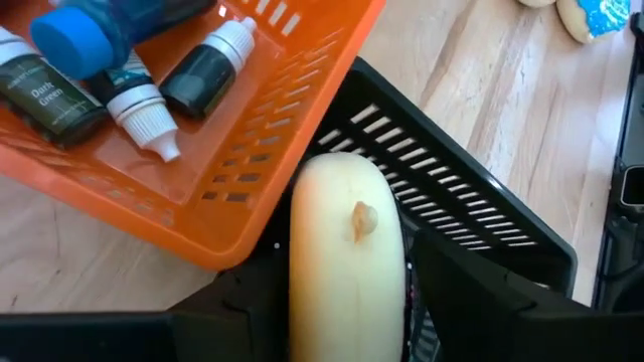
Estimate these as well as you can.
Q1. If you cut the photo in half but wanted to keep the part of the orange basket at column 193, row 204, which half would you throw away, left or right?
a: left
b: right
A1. b

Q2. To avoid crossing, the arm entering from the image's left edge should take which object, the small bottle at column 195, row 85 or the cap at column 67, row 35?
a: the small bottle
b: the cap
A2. b

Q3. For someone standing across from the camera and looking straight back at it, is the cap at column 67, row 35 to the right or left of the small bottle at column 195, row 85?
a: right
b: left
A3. a

